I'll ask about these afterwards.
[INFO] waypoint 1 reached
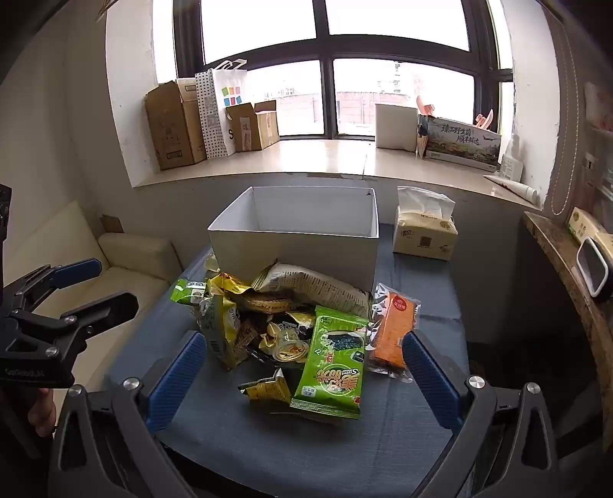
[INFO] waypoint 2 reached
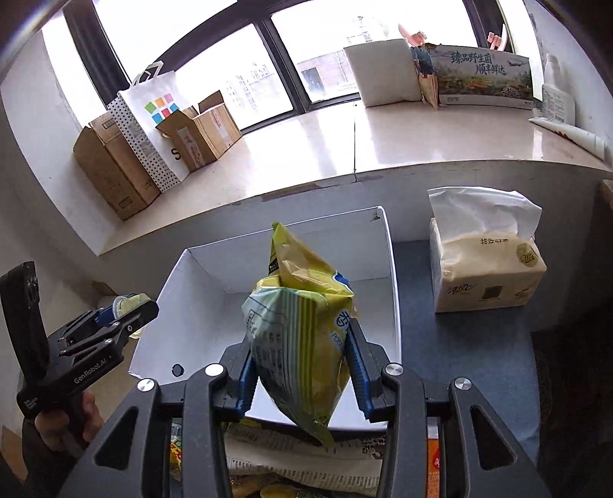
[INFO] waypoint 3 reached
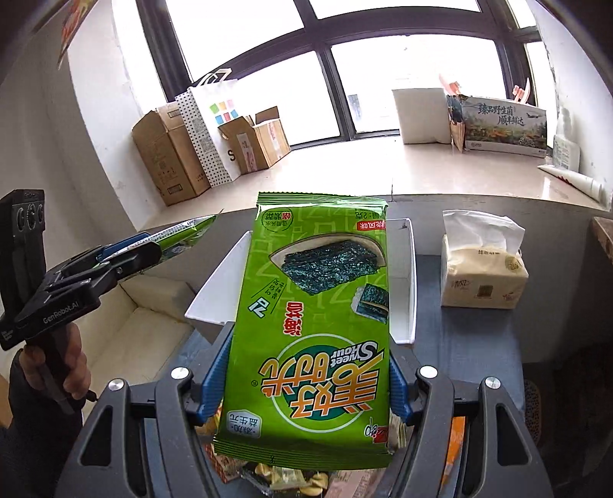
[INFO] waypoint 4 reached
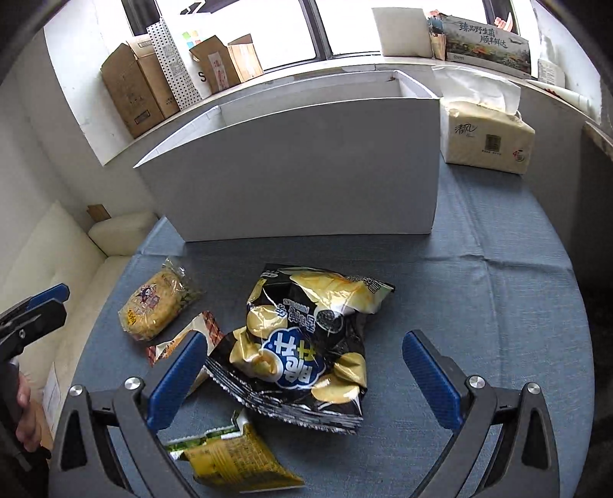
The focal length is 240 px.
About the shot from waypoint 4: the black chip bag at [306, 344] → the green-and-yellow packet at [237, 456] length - 0.078 m
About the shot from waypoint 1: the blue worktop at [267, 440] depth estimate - 0.226 m
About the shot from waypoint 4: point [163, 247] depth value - 0.288 m
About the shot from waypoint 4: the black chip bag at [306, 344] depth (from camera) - 0.131 m
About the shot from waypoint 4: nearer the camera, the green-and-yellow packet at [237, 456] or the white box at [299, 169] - The green-and-yellow packet
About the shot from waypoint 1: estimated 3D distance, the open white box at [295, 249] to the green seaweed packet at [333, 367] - 0.191 m
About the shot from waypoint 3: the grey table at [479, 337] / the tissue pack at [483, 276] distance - 0.088 m
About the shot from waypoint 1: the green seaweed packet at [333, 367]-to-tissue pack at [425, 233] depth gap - 0.171 m
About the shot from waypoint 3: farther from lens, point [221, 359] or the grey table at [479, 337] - The grey table at [479, 337]
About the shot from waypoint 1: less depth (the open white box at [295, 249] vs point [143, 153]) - The open white box at [295, 249]
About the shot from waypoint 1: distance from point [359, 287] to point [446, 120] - 0.684 m
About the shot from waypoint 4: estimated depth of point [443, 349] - 0.127 m
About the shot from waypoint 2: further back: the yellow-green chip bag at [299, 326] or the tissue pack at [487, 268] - The tissue pack
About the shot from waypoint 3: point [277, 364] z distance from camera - 0.091 m
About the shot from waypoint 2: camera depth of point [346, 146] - 0.349 m
